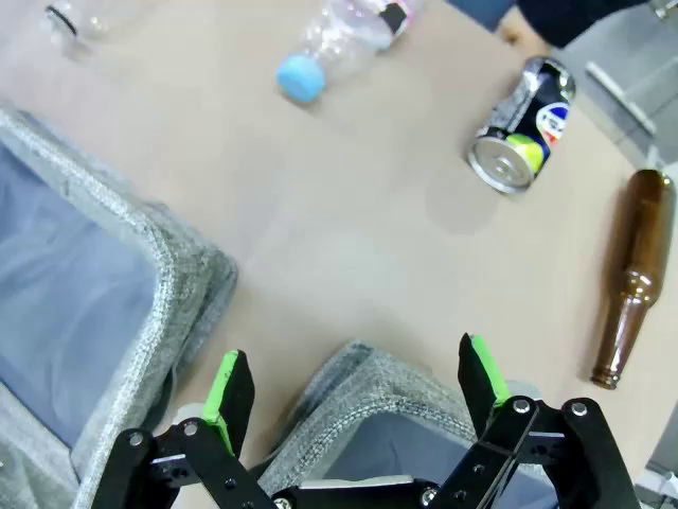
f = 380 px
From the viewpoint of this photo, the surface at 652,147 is 1344mm away.
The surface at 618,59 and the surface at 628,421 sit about 1908mm from each other.
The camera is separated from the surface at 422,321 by 258mm.
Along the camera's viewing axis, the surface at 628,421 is 274mm out.
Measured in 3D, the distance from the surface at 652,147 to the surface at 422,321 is 1880mm.
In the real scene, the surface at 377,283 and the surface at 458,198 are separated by 86mm, point to point.
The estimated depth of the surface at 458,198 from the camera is 270mm.
